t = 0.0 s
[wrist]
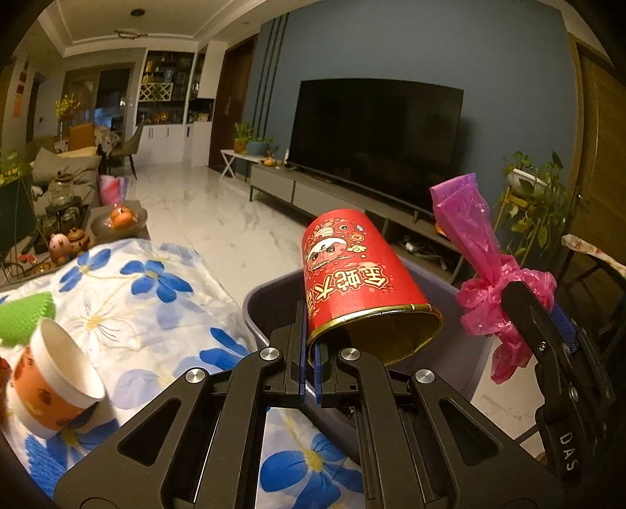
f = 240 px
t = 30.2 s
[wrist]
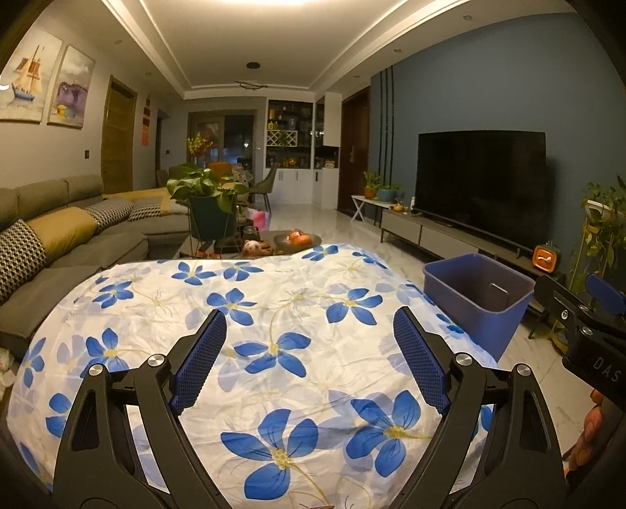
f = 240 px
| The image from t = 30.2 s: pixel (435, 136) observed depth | 1.88 m |
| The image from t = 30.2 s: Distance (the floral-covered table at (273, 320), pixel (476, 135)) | 2.04 m |
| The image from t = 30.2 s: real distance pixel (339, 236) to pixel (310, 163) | 2.77 m |
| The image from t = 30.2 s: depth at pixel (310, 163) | 4.98 m |
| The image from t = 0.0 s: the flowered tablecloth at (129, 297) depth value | 0.20 m |
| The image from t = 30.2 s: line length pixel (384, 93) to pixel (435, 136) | 1.45 m |
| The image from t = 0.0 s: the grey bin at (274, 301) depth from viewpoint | 0.25 m |
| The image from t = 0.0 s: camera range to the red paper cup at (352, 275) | 0.10 m |
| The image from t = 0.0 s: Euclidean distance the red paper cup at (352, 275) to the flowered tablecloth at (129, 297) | 0.24 m |
